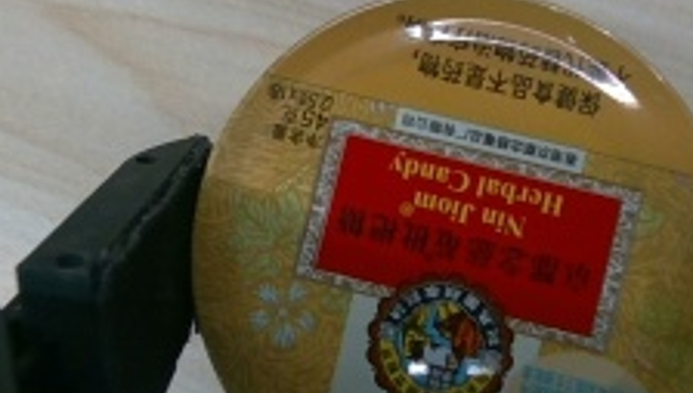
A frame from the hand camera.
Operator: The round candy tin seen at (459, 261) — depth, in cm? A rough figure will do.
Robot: ~8 cm
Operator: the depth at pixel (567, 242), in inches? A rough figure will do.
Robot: ~3 in
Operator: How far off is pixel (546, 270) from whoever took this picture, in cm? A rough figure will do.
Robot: ~7 cm
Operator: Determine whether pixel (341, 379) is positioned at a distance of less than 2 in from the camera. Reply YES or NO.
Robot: NO
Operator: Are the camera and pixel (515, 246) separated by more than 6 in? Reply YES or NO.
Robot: NO
